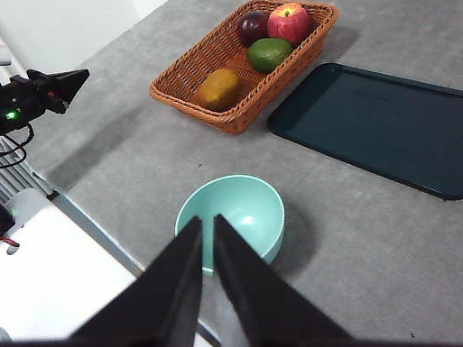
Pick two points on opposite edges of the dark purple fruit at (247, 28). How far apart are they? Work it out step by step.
Real size: about 5.1 cm
Endpoints: (237, 28), (266, 28)
Size in pixels = 266 - 237 = 29 px
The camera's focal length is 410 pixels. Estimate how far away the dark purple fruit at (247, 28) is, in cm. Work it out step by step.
Distance = focal length * real size / size in pixels = 410 * 5.1 / 29 = 72.1 cm
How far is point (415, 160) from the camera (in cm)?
46.8
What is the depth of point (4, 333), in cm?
48.1
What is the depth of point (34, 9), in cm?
144.5
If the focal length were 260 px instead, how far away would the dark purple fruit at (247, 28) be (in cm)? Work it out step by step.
Distance = focal length * real size / size in pixels = 260 * 5.1 / 29 = 45.7 cm
